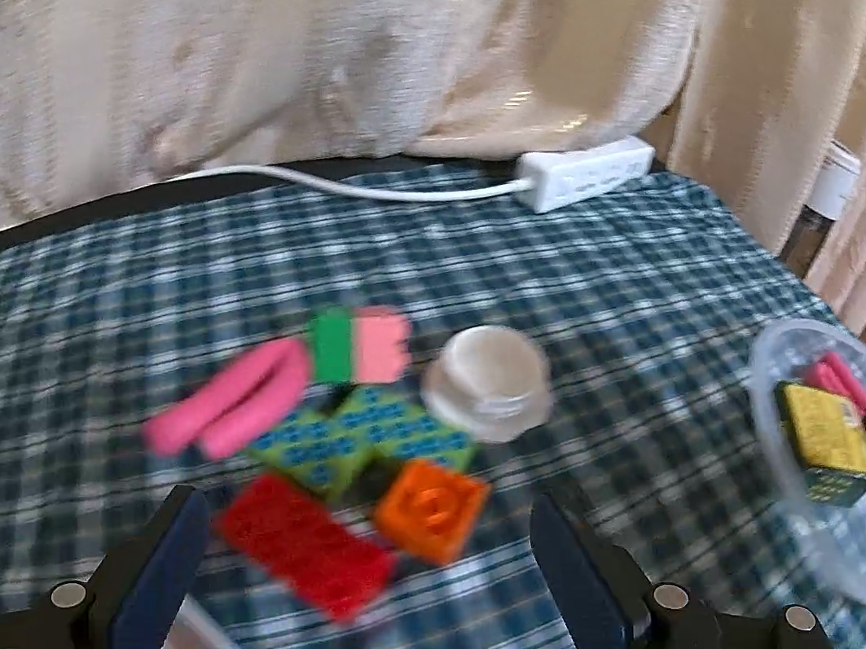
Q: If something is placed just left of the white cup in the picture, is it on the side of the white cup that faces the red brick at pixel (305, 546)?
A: yes
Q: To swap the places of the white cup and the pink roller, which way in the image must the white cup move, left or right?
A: left
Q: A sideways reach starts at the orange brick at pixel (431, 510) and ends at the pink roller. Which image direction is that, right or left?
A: left
